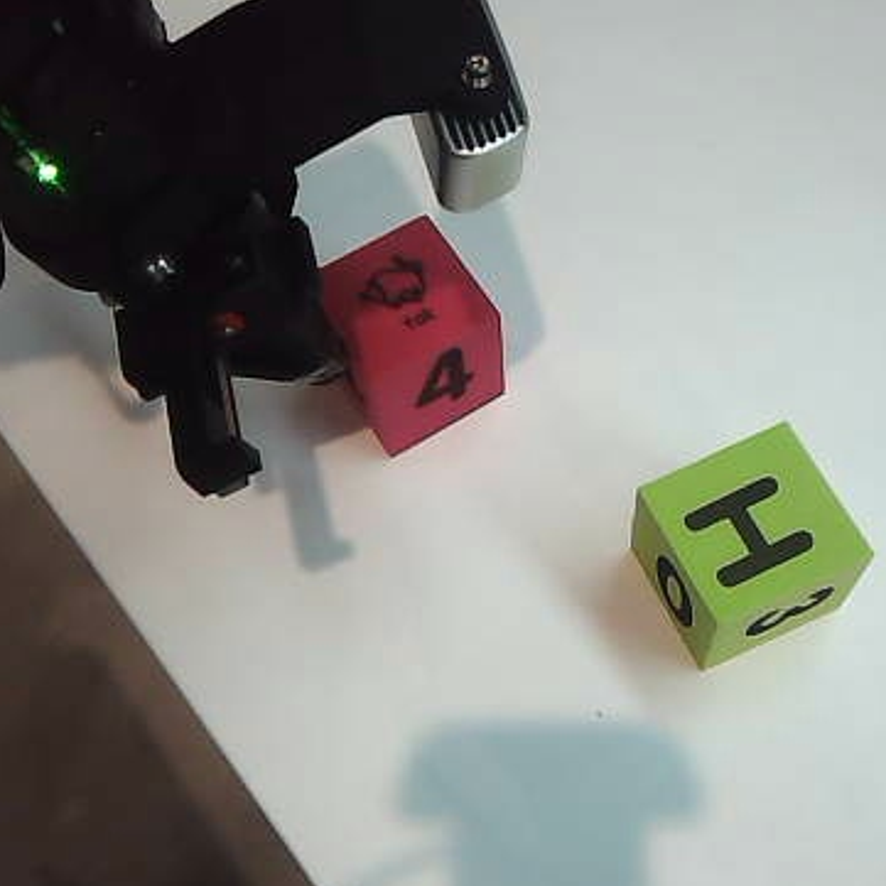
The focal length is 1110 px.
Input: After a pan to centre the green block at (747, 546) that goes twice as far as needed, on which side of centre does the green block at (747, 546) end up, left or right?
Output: left
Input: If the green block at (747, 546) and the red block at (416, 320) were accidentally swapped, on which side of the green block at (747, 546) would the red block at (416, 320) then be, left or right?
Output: right
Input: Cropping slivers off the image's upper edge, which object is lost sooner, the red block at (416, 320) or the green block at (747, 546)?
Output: the red block
